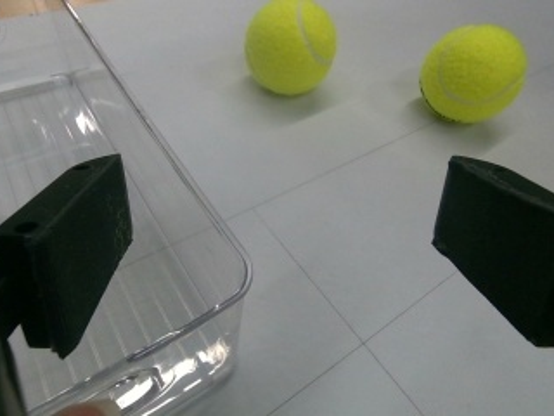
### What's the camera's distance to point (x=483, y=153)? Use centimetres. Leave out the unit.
27.1

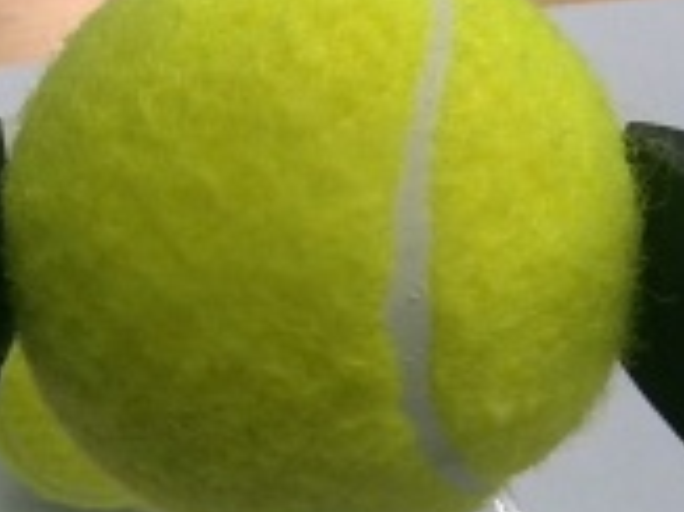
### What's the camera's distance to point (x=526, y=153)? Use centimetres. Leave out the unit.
9.0

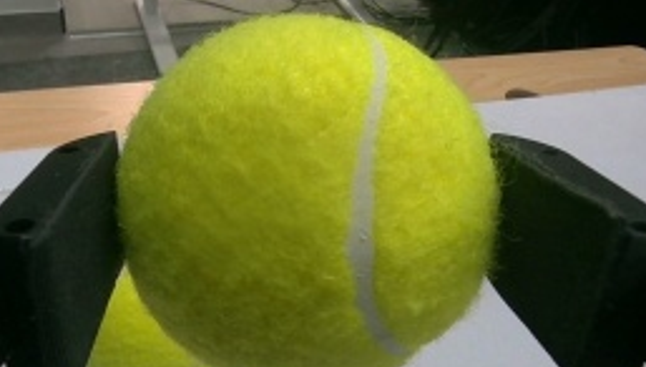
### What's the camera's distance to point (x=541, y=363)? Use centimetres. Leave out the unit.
31.3

